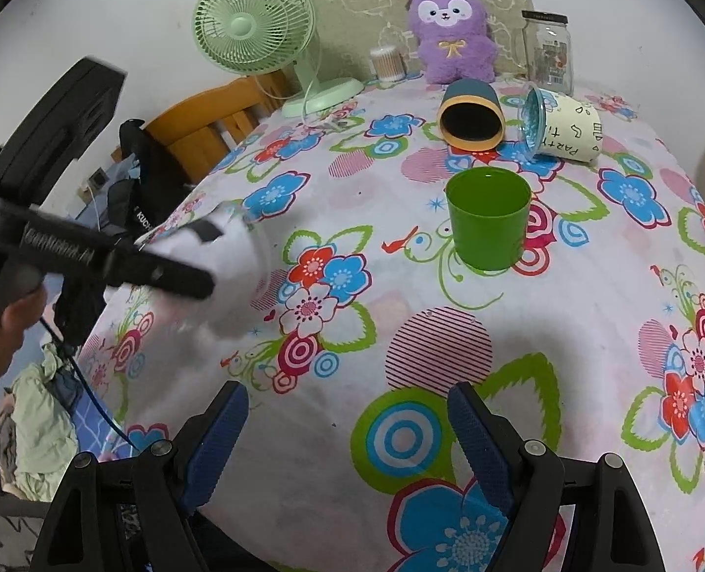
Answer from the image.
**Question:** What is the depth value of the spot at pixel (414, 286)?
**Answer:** 18.7 centimetres.

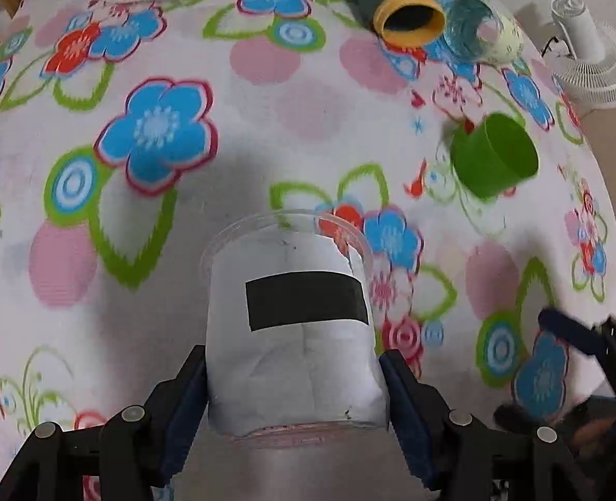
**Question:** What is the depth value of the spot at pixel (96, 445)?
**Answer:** 6.0 centimetres.

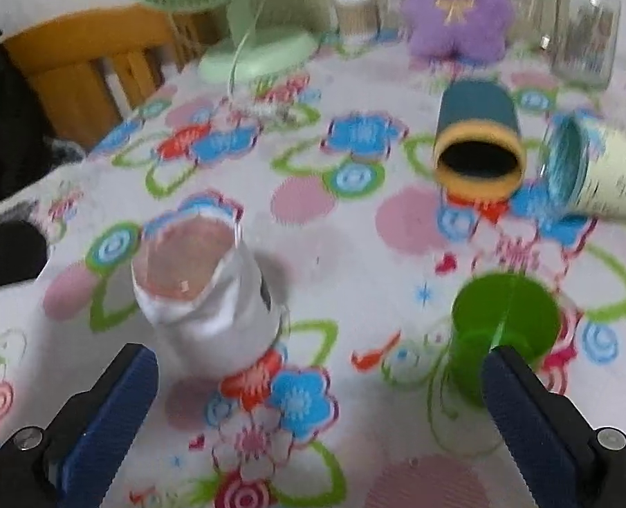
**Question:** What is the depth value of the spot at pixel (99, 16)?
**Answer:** 62.1 centimetres.

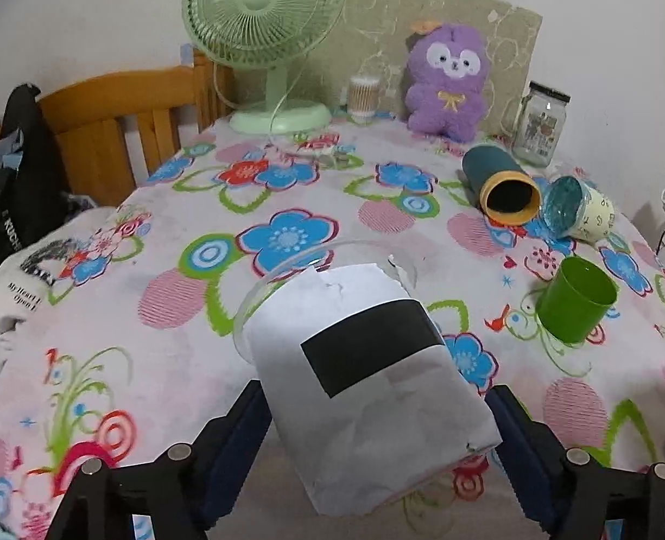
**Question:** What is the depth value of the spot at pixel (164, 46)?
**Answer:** 51.6 centimetres.

